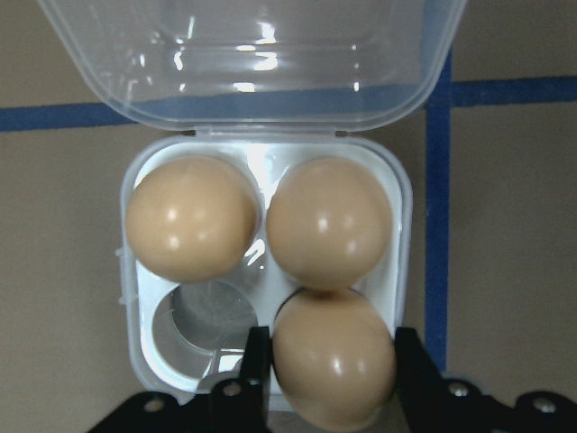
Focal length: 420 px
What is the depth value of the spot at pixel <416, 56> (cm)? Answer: About 16.6cm from the camera.
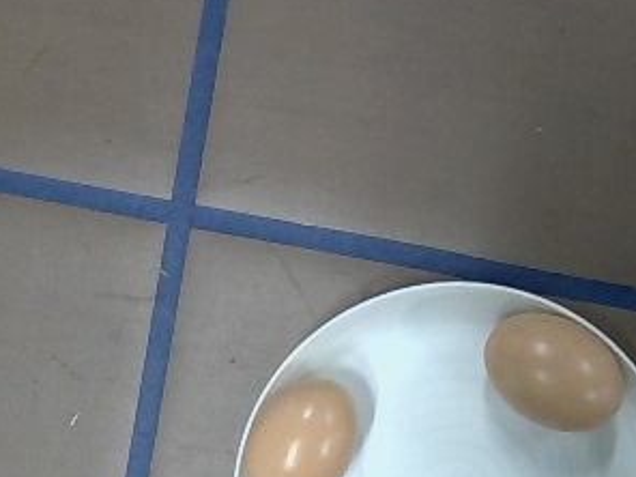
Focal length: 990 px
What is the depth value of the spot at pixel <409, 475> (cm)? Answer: About 44.3cm from the camera.
